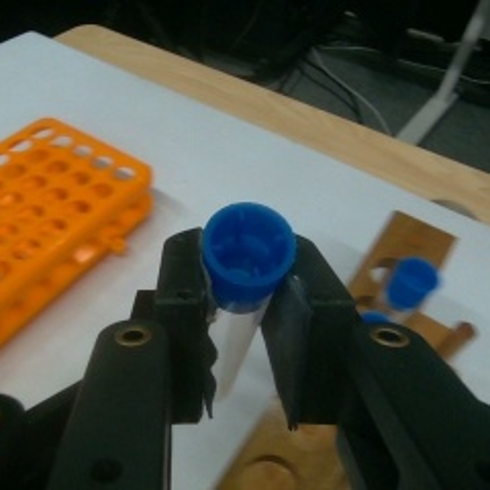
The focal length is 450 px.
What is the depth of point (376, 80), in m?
1.70
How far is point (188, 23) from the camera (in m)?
1.52
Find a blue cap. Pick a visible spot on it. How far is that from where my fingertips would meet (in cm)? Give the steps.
Where the fingertips would meet: pixel (226, 270), depth: about 11.2 cm
Blue cap: pixel (250, 241), depth: about 9.0 cm
Forward = object depth - fingertip depth = 9.0 - 11.2 = -2.2 cm
Right of the fingertips: about 0.3 cm
Down from the fingertips: about -0.7 cm
Total distance = sqrt(forward^2 + right^2 + down^2) = sqrt((-2.2)^2 + 0.3^2 + (-0.7)^2) = 2.3 cm
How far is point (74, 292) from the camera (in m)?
0.32
